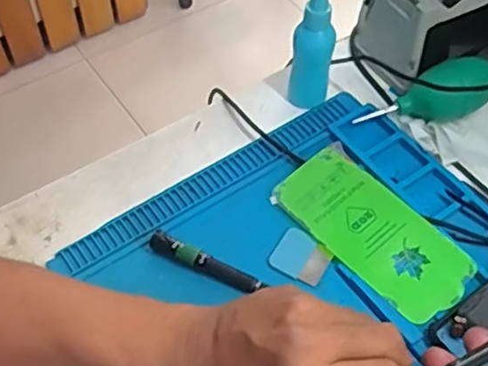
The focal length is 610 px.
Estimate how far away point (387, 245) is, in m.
0.474
